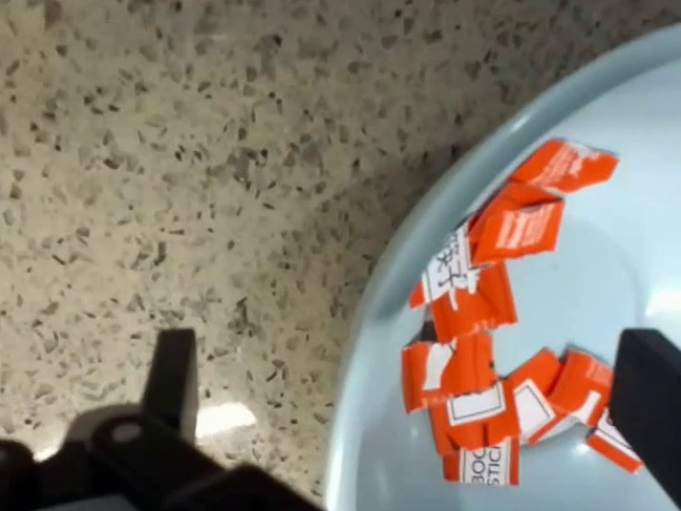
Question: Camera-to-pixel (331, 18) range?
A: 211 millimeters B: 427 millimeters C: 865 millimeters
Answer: A

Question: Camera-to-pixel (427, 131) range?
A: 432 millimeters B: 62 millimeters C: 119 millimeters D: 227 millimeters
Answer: D

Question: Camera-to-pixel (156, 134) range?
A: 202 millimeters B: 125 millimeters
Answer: A

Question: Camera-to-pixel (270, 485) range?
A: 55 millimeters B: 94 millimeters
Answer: B

